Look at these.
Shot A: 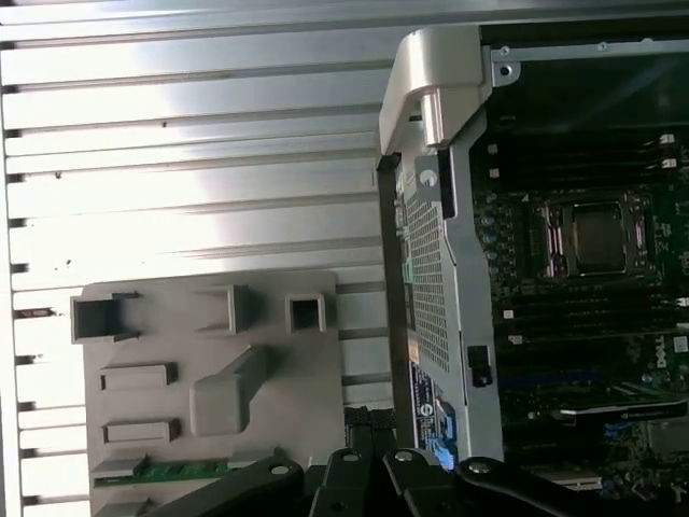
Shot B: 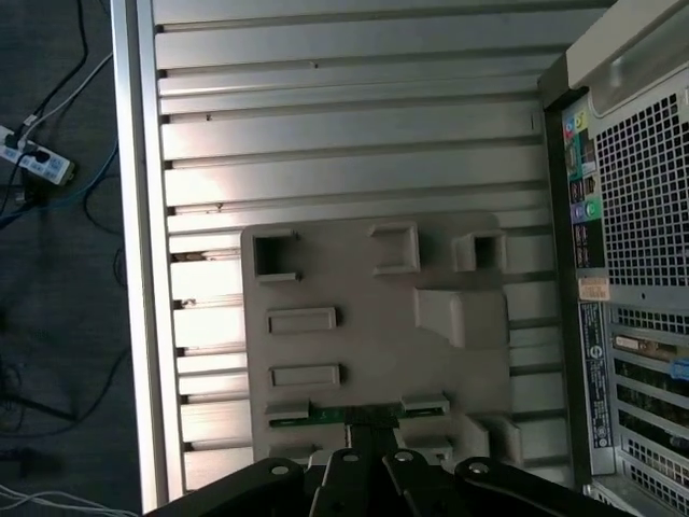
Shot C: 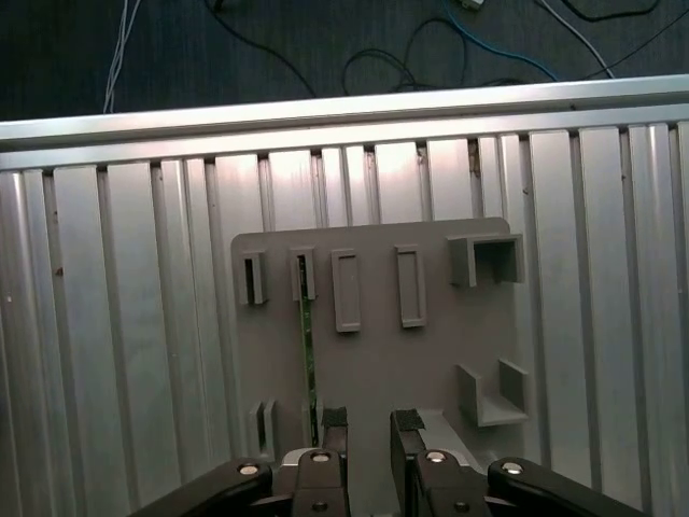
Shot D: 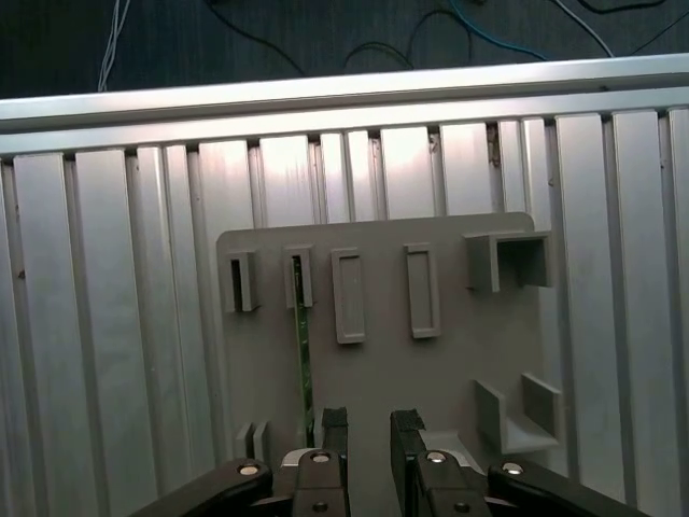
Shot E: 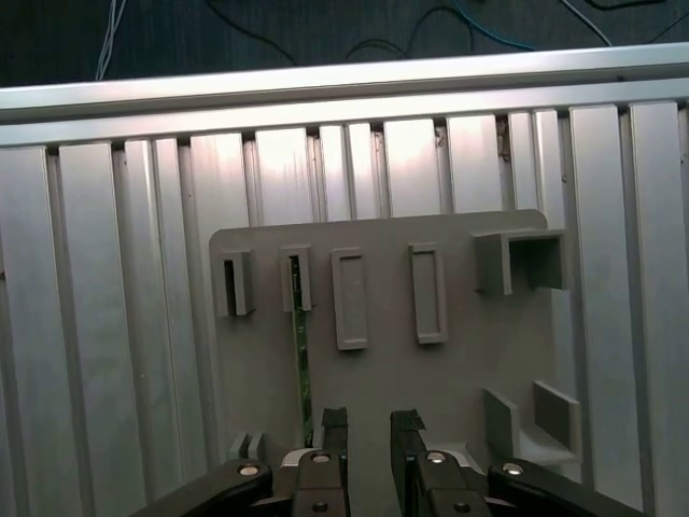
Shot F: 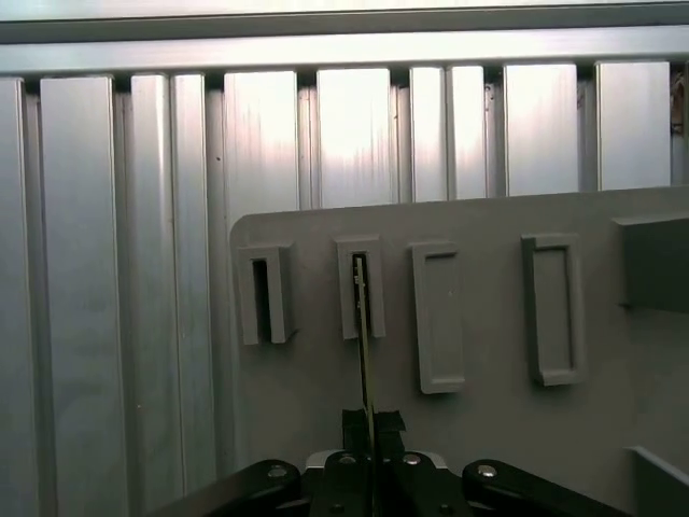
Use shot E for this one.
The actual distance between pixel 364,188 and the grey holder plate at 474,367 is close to 129 millimeters.
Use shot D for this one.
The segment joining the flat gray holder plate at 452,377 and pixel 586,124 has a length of 193 millimeters.
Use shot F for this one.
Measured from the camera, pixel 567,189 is 180 millimeters away.
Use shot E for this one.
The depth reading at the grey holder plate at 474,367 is 262 millimeters.
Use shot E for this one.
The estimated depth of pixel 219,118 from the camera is 261 millimeters.
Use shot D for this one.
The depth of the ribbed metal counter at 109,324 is 276 millimeters.
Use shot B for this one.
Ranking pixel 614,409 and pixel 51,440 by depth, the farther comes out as pixel 51,440.
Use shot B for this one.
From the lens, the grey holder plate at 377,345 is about 353 millimeters away.
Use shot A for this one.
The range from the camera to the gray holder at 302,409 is 362 millimeters.
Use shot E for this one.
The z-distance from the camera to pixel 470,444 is 262 millimeters.
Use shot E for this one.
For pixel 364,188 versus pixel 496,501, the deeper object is pixel 364,188.
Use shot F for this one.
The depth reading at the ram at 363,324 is 160 millimeters.
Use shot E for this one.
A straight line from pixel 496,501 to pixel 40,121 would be 315 millimeters long.
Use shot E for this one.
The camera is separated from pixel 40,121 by 264 millimeters.
